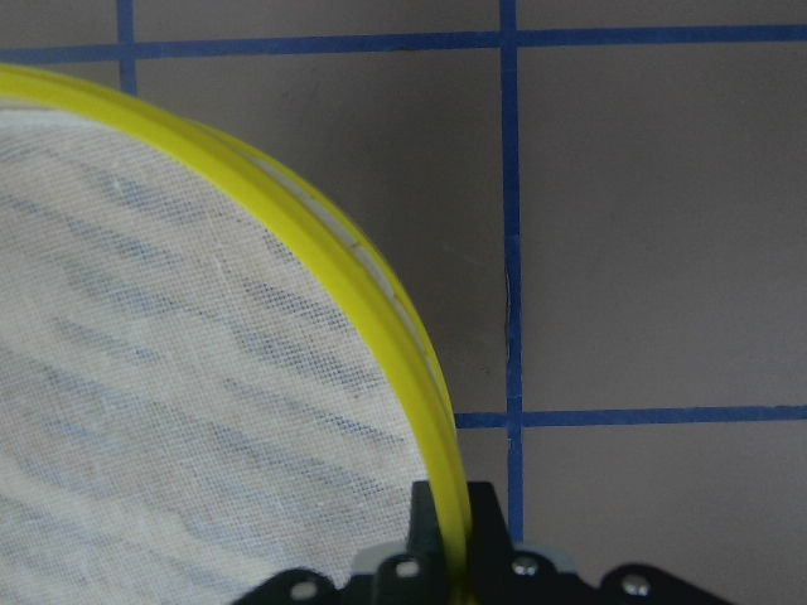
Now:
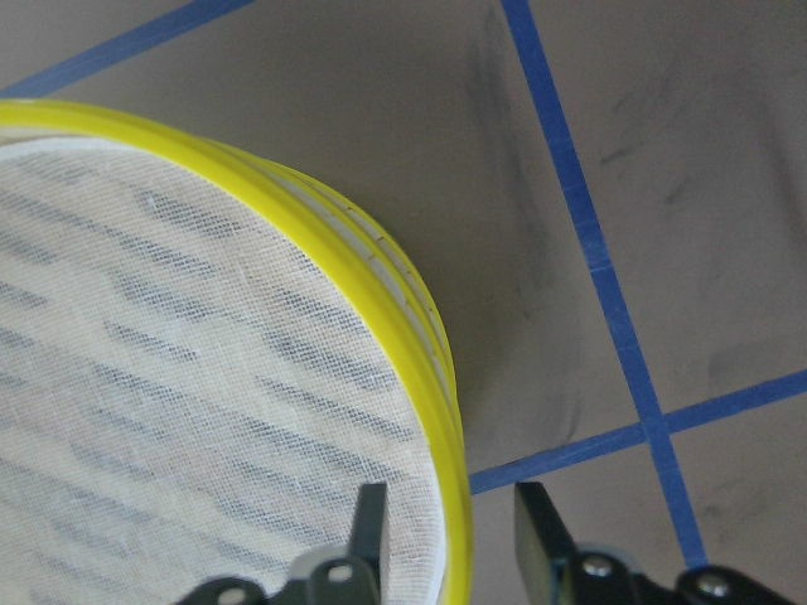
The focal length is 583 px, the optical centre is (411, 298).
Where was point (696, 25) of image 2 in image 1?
hidden
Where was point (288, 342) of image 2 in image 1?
moved
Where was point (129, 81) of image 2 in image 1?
out of view
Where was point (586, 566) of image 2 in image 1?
on the gripper
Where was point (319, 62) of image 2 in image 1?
out of view
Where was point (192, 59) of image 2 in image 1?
out of view
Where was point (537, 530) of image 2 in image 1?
on the gripper
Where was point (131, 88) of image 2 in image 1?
out of view
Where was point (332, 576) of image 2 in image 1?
on the gripper
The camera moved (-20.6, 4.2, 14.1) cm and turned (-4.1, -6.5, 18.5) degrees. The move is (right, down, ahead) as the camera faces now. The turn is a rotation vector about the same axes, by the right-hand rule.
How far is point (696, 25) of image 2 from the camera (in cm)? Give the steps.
In image 1: hidden, so can't triangulate
Estimated depth ≈ 23.2 cm
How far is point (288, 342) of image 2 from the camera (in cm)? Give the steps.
In image 1: it moved, so can't triangulate
Estimated depth ≈ 17.6 cm
